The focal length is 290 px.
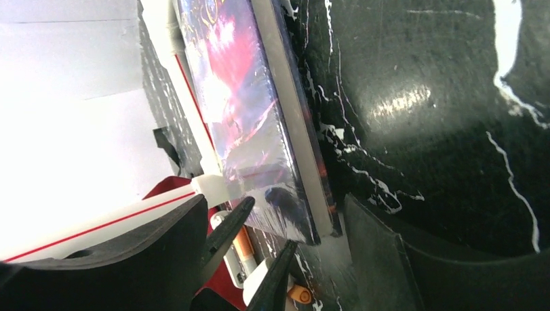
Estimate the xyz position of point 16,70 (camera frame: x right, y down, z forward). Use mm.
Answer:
(-571, -187, 658)

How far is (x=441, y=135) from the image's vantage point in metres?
0.097

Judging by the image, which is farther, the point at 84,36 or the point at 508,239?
the point at 84,36

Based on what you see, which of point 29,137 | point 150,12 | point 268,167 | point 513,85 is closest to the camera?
point 513,85

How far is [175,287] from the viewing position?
0.310 feet

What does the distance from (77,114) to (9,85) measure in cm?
19.9

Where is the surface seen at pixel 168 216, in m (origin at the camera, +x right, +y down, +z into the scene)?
(-0.039, 0.022, 0.107)

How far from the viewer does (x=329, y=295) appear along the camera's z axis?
0.211 metres

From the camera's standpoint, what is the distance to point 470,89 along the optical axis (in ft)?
0.277

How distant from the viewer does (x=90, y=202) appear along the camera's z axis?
0.872 metres

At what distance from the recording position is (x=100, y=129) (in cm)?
91.2

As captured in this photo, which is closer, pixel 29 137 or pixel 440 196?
pixel 440 196

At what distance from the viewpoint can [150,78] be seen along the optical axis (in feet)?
2.381

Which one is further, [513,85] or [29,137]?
[29,137]

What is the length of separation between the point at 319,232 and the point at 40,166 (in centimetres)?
98.4

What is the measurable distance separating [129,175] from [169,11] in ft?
2.458

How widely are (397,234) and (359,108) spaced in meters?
0.061

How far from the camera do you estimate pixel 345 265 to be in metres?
0.179

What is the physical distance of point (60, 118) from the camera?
879mm

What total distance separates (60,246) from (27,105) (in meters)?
0.801

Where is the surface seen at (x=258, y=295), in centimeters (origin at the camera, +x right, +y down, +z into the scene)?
(-0.8, 7.2, 15.0)

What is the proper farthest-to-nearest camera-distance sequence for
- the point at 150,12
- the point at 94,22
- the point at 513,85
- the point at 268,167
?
the point at 94,22 > the point at 150,12 > the point at 268,167 > the point at 513,85

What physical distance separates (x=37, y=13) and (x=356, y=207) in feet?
2.165
